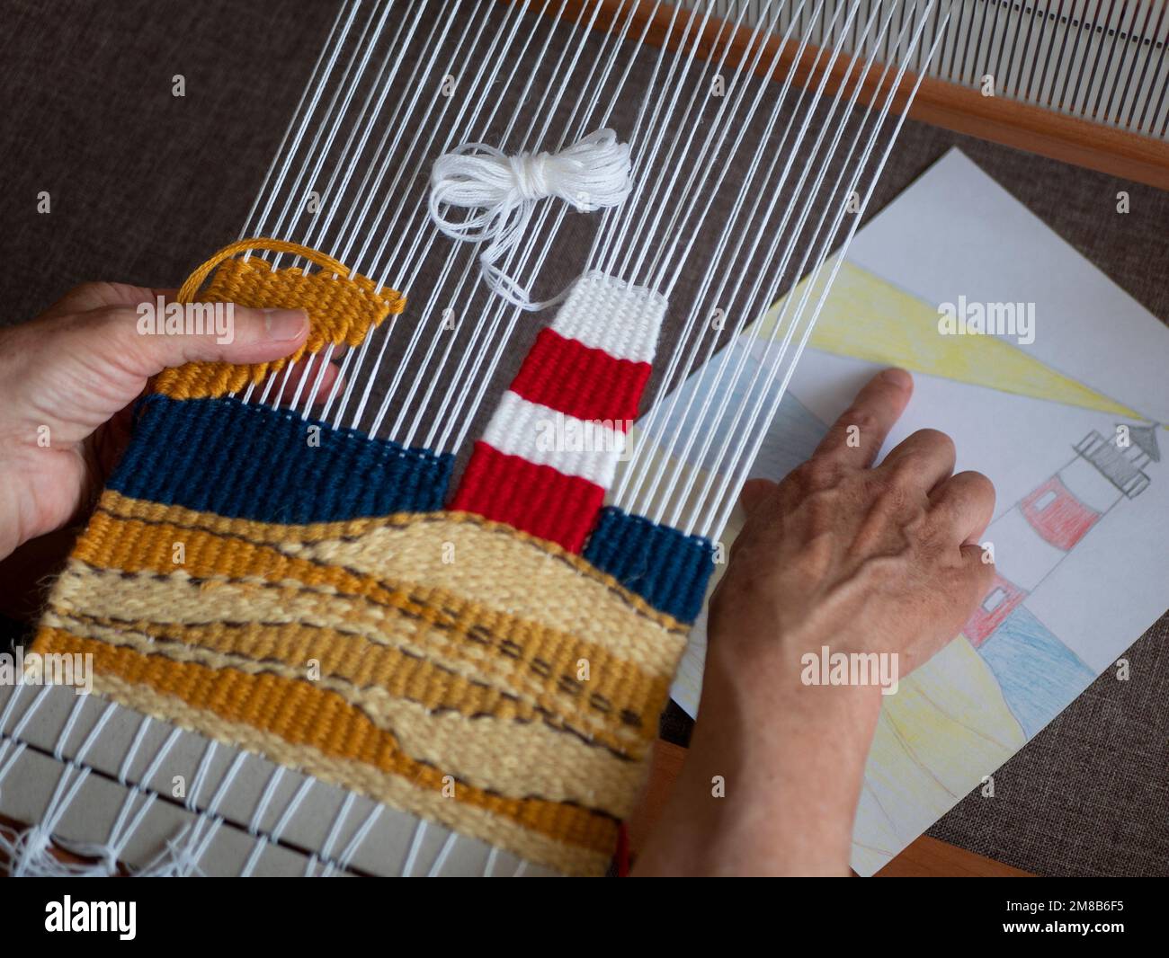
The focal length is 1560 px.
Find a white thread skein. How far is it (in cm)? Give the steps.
Location: (519, 195)
Opposite edges: (437, 226), (627, 158)
Size in the image = √((627 − 437)² + (226 − 158)²) = 202 px
True size ≈ 8.5 cm
Distance = focal length × true size / size in the image = 1560 × 8.5 / 202 = 65.6 cm
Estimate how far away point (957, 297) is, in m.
0.775
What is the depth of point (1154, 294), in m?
0.773
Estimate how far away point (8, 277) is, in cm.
85.1
